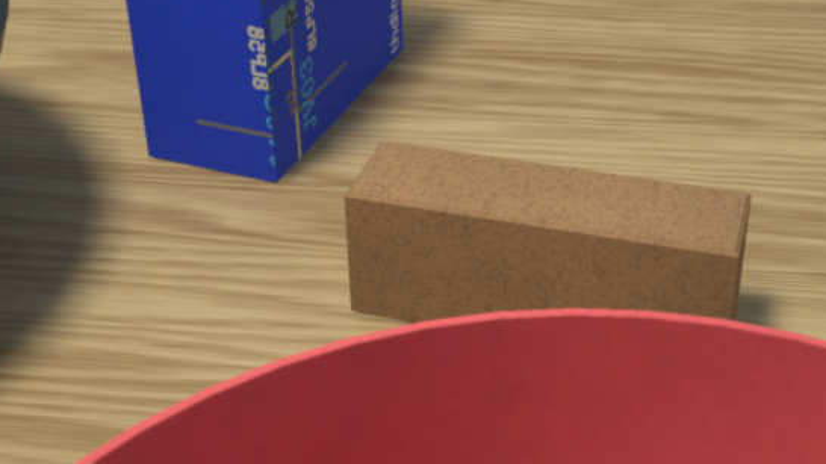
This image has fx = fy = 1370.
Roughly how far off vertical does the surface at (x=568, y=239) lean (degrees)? 1
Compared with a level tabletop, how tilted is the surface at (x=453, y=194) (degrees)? 0
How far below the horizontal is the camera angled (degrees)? 34
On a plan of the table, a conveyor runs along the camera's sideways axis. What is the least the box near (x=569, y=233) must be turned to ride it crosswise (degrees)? 71
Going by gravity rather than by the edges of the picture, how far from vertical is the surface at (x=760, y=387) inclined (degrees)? 0
